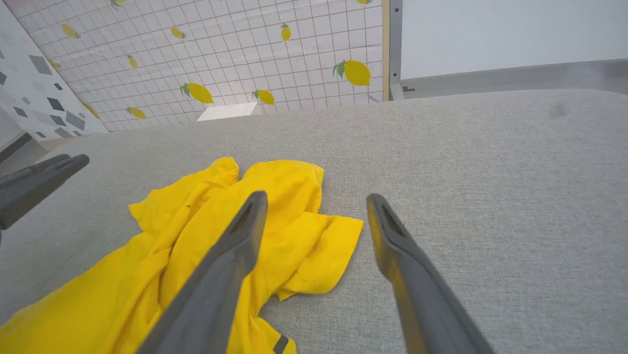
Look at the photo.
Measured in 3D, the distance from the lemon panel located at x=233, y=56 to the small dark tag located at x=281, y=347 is 35.5in.
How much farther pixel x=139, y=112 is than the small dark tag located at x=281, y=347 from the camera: 35.9in.
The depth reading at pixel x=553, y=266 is 7.1in.
